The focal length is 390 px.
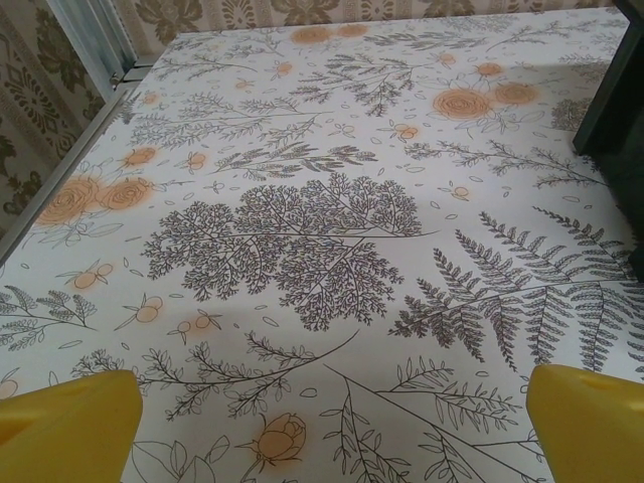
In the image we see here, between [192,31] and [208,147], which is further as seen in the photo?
[192,31]

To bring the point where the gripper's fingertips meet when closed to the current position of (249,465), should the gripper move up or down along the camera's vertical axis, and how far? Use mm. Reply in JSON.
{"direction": "down", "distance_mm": 50}

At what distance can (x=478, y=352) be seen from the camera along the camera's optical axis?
16.6 cm

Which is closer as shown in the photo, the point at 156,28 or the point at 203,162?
the point at 203,162

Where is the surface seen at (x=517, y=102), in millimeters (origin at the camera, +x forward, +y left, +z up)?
(280, -138, 101)

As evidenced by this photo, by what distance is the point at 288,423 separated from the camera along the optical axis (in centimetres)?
15.6

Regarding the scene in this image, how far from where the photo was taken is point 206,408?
16.3 cm

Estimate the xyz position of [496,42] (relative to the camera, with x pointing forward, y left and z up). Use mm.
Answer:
(338, -149, 174)

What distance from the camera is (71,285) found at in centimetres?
21.1

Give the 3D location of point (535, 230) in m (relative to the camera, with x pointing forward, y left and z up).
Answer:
(0.204, -0.110, 0.006)

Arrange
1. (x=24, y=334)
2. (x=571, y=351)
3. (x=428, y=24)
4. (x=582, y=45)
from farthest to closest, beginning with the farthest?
(x=428, y=24), (x=582, y=45), (x=24, y=334), (x=571, y=351)

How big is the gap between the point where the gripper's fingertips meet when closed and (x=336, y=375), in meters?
0.076

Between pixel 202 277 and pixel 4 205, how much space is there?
230mm

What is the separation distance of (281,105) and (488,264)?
20.0 centimetres

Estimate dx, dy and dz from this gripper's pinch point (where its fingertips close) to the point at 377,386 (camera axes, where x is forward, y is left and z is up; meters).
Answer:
(0.068, -0.020, -0.025)

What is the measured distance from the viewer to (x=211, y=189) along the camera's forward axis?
250mm

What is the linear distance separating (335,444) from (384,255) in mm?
94

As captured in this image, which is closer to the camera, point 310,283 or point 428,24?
point 310,283

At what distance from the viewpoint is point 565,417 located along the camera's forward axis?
0.262 feet

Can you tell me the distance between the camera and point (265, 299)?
0.194 m

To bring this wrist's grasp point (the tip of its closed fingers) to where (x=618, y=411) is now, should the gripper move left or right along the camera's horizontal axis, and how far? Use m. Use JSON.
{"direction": "right", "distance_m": 0.049}

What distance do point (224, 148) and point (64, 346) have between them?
0.158m

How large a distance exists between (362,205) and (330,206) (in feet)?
0.062

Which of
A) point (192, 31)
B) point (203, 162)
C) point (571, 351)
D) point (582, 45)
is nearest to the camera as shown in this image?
point (571, 351)

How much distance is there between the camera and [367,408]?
0.514 ft

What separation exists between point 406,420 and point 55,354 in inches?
6.48

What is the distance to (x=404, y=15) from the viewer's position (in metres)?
0.389
